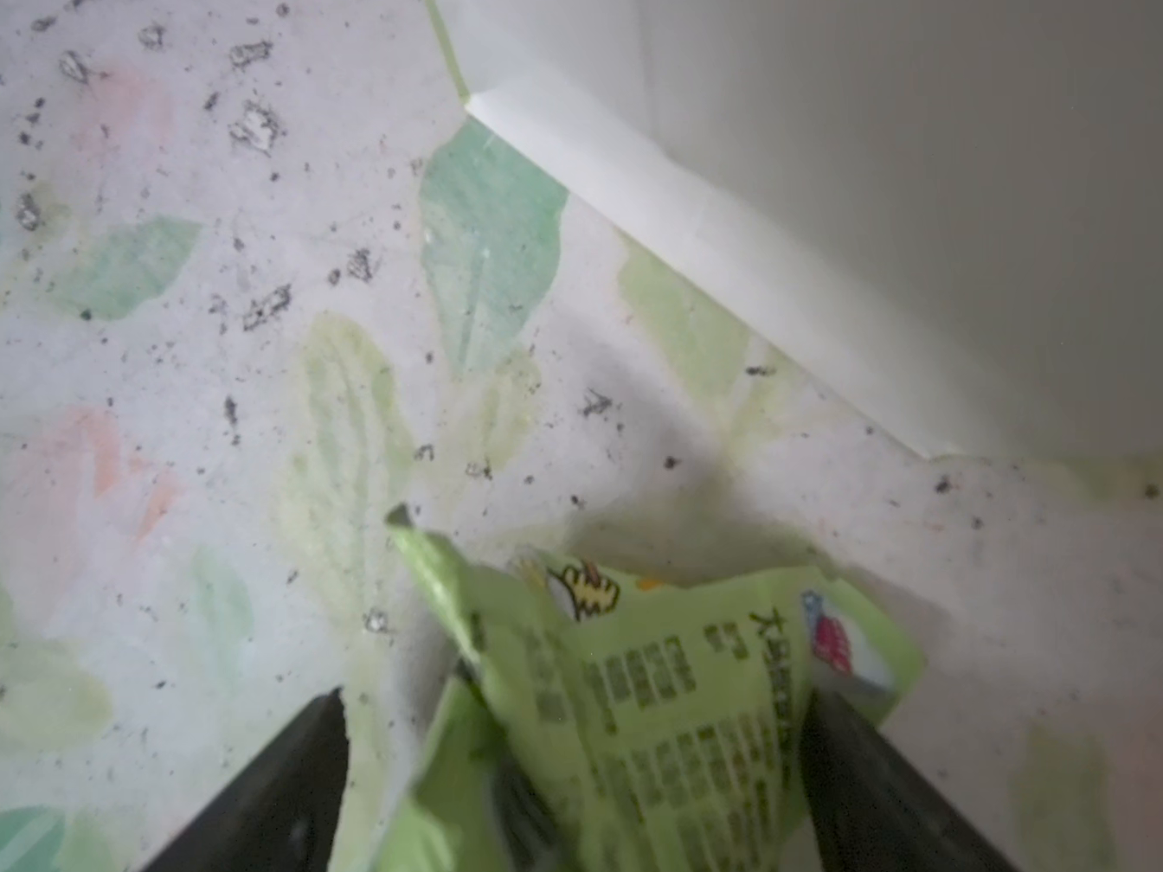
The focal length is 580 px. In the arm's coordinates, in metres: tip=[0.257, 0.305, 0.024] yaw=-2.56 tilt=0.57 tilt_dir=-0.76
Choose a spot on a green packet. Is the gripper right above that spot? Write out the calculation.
Green packet: pixel (639, 692)
Where the gripper would land: (578, 695)
Gap right in the picture ≈ 0.012 m
Gap up in the picture ≈ 0.013 m
Picture right, in the arm's axes = (cos(yaw), sin(yaw)) = (cos(-2.56), sin(-2.56)) = (-0.836, -0.549)
Picture up, in the arm's axes = (-sin(yaw), cos(yaw)) = (0.549, -0.836)
Move = gap right × picture right + gap up × picture up = 0.012 × (-0.836, -0.549) + 0.013 × (0.549, -0.836) = (-0.003, -0.017) m
Target = tip + move = (0.257, 0.305) + (-0.003, -0.017) = (0.254, 0.288) m
Length of the move = √((-0.003)² + (-0.017)²) = 0.017 m
Lined up (within 0.02 m)? 0.017 < 0.02, so yes
